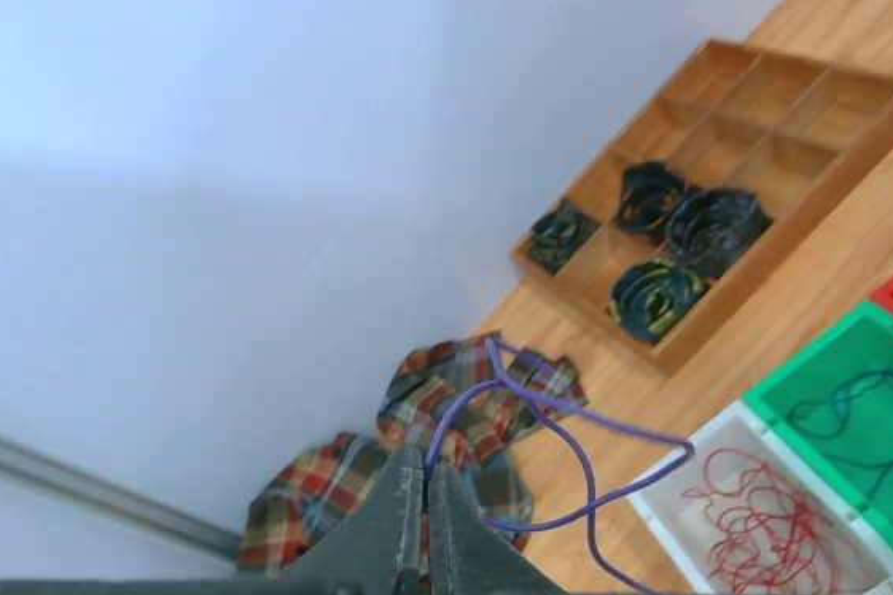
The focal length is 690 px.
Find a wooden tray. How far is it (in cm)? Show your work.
Position in the image: (766, 123)
Opposite edges: (587, 317), (827, 64)
Span in pixels = sqrt((827 - 587)**2 + (317 - 64)**2) = 349 px
Real span ~ 35.1 cm
Depth = focal length * real span / span in pixels = 690 * 35.1 / 349 = 69.4 cm
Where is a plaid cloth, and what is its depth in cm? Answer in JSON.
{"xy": [315, 490], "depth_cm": 82.6}
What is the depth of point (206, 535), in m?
0.835
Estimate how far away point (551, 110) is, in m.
0.774
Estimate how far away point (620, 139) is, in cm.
82.8
